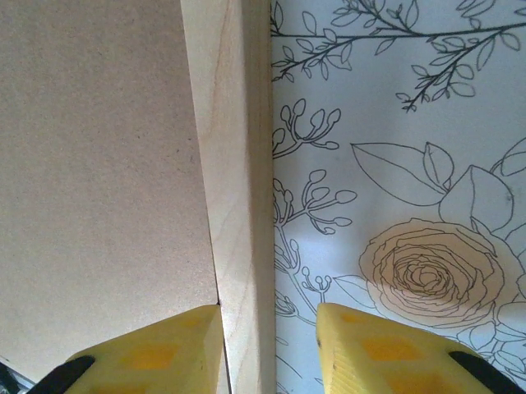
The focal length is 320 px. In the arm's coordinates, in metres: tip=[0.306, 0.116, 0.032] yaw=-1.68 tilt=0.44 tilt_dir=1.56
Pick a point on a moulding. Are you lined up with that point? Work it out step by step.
Moulding: pixel (239, 164)
Going straight down, the gripper lands at: (295, 272)
Error right in the picture ≈ -0.013 m
Error up in the picture ≈ 0.044 m
Picture right, in the arm's axes = (cos(yaw), sin(yaw)) = (cos(-1.68), sin(-1.68)) = (-0.109, -0.994)
Picture up, in the arm's axes = (-sin(yaw), cos(yaw)) = (0.994, -0.109)
Move = error right * picture right + error up * picture up = -0.013 * (-0.109, -0.994) + 0.044 * (0.994, -0.109) = (0.045, 0.008) m
Target = tip + move = (0.306, 0.116) + (0.045, 0.008) = (0.351, 0.124) m
Distance to move = sqrt(0.045^2 + 0.008^2) = 0.046 m
Lined up (within 0.02 m)? 0.046 >= 0.02, so no
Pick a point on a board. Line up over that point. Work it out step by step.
Board: pixel (99, 164)
Going straight down, the gripper lands at: (295, 272)
Error right in the picture ≈ -0.082 m
Error up in the picture ≈ 0.029 m
Picture right, in the arm's axes = (cos(yaw), sin(yaw)) = (cos(-1.68), sin(-1.68)) = (-0.109, -0.994)
Picture up, in the arm's axes = (-sin(yaw), cos(yaw)) = (0.994, -0.109)
Move = error right * picture right + error up * picture up = -0.082 * (-0.109, -0.994) + 0.029 * (0.994, -0.109) = (0.038, 0.078) m
Target = tip + move = (0.306, 0.116) + (0.038, 0.078) = (0.344, 0.194) m
Distance to move = sqrt(0.038^2 + 0.078^2) = 0.087 m
Lined up before moving (within 0.02 m)? 0.087 >= 0.02, so no
